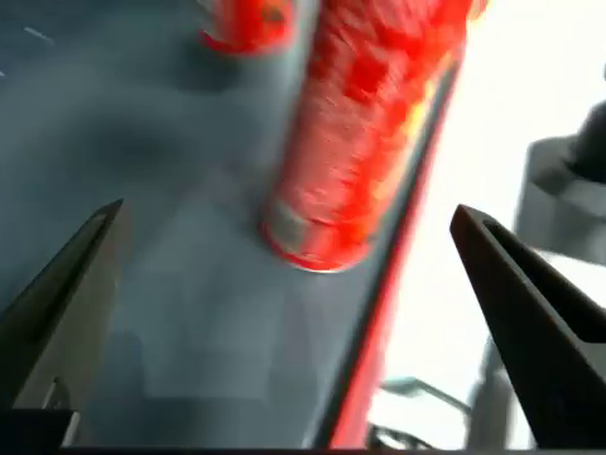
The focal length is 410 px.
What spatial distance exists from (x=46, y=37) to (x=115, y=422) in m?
0.306

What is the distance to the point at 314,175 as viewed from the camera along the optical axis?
0.181m

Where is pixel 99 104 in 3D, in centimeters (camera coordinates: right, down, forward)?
(-14.8, -9.0, 28.7)

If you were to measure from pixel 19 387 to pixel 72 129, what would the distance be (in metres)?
0.252

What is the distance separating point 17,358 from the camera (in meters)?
0.068

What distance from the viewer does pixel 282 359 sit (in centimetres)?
20.9

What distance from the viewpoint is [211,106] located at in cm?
30.8

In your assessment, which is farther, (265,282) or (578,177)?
(578,177)

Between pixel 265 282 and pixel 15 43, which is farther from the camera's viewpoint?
pixel 15 43

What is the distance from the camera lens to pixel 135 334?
7.82 inches

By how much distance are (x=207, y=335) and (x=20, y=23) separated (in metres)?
0.304

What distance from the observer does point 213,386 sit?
19.4 centimetres

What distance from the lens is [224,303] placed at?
21.9cm

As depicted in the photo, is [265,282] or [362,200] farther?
[265,282]

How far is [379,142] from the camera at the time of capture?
0.530 feet

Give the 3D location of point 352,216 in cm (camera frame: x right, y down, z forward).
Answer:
(2.3, -0.5, 19.7)

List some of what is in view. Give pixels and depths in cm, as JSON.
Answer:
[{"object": "can", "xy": [365, 127], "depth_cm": 15.5}]
